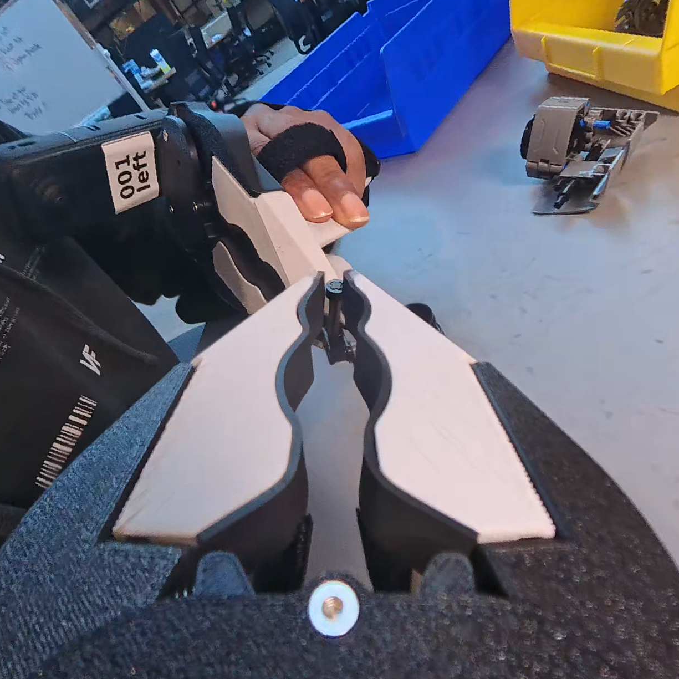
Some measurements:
1. In terms of distance from the camera, does point column 389, row 528 exceed point column 566, row 197? (yes/no)
No.
2. Point column 139, row 253 or point column 46, row 527, which one's closer?
Point column 46, row 527.
3. Point column 444, row 491 vs point column 447, row 10, which is nearer the lens?
Point column 444, row 491.
4. Please report the distance between the lens and point column 258, row 441. [inches]
3.1 inches.
